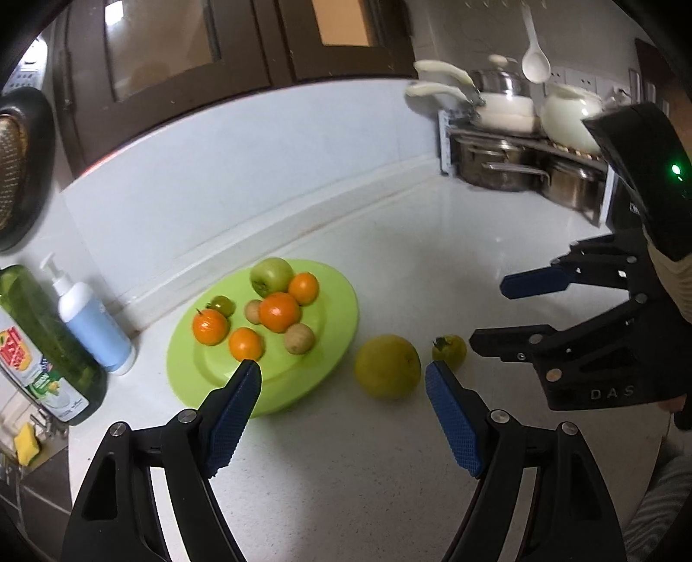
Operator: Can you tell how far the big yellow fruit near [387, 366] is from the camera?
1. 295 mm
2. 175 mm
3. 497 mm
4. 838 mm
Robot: 2
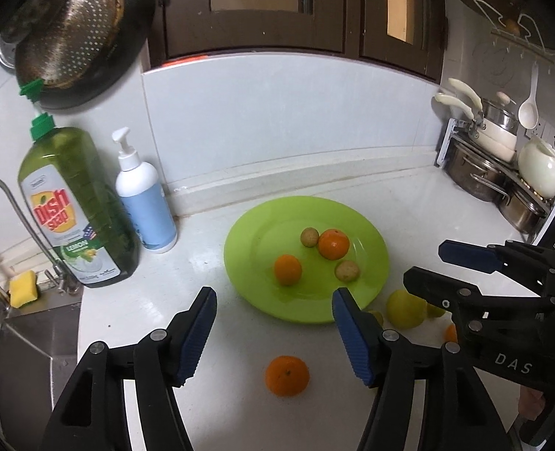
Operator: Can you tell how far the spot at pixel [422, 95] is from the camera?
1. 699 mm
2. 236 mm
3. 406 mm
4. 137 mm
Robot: 3
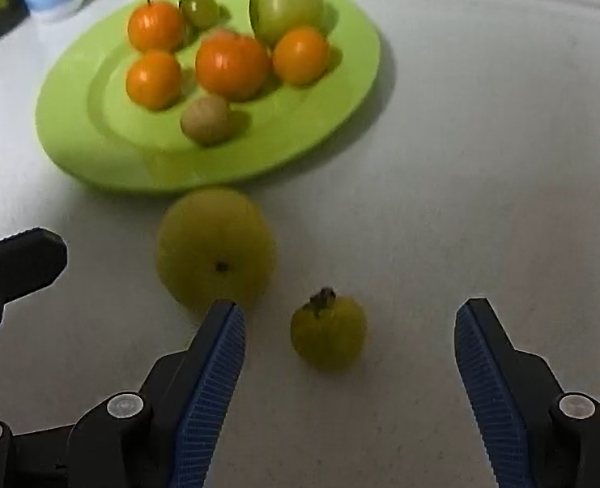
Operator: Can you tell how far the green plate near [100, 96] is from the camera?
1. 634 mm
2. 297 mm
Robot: 2
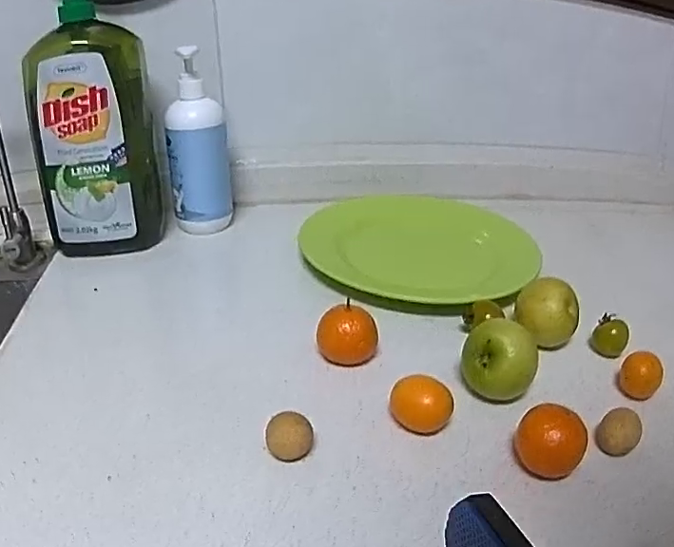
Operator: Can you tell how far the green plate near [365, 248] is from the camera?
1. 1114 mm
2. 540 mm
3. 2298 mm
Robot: 2
